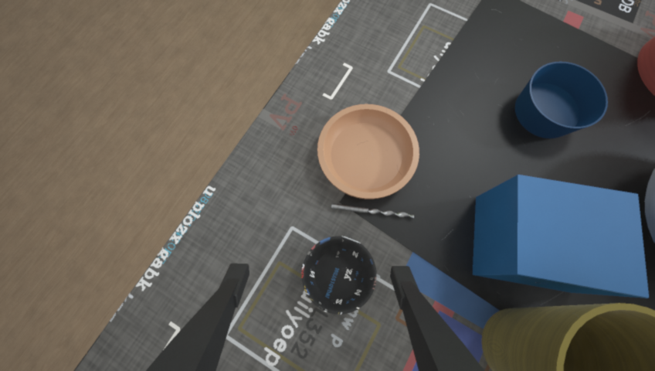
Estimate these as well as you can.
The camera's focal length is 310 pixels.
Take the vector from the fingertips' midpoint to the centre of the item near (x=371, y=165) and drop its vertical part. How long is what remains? 10.5 cm
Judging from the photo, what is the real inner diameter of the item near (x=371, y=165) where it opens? 7.4 cm
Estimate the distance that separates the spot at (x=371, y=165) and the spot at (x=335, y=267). 9.0 cm
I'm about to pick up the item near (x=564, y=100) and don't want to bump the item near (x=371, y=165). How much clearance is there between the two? 9.9 cm
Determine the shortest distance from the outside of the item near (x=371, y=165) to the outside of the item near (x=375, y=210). 0.9 cm
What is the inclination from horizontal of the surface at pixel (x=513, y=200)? 90 deg
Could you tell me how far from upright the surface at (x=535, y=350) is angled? 7 deg
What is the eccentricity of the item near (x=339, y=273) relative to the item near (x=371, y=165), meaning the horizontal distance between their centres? 10.2 cm
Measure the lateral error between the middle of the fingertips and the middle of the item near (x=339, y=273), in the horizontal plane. 1.2 cm
